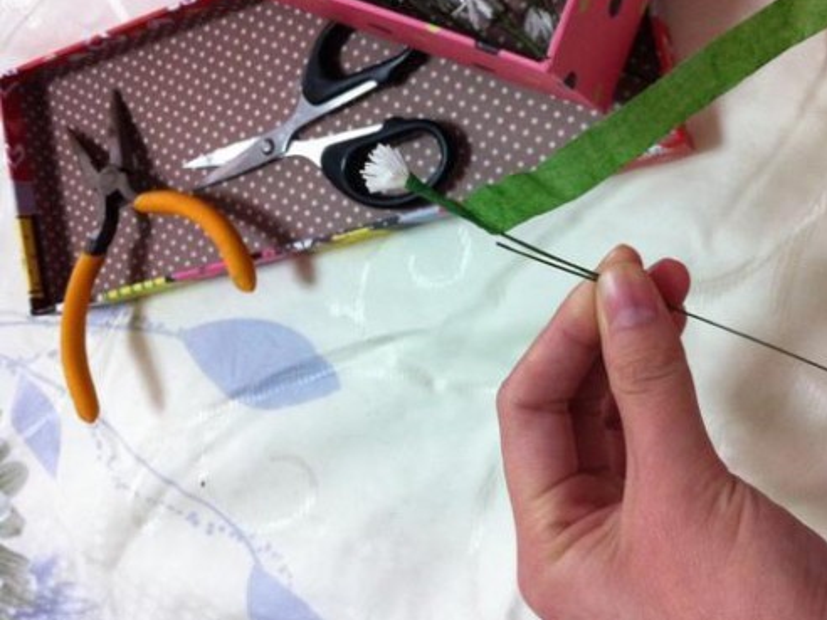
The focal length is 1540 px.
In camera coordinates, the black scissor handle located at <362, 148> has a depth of 23 inches.
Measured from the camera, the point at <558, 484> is 20 inches away.
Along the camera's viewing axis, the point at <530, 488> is 20 inches out.
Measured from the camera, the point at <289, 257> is 24 inches away.
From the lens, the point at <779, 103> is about 22 inches away.
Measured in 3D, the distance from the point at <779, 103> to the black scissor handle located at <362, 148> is 6 inches.
